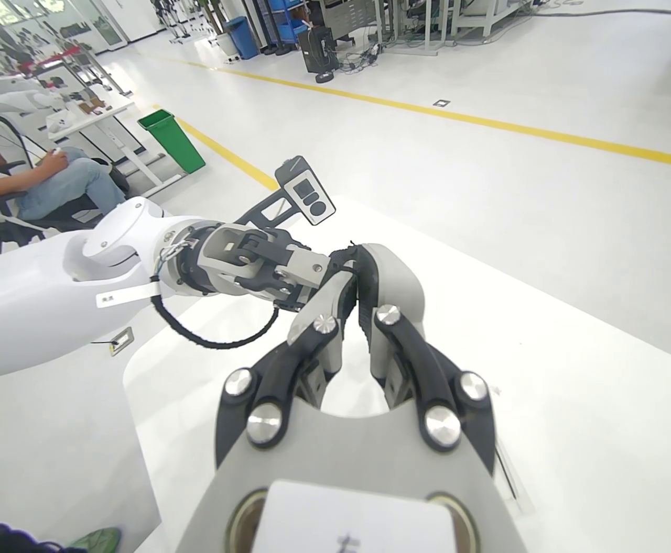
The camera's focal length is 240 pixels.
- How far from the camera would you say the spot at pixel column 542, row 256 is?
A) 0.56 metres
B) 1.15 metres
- B
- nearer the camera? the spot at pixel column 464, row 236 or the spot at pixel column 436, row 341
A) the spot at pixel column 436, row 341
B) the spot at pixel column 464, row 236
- A
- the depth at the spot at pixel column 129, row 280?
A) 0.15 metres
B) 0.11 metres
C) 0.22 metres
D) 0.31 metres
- C
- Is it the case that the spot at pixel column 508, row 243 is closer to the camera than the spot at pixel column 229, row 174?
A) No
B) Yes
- B
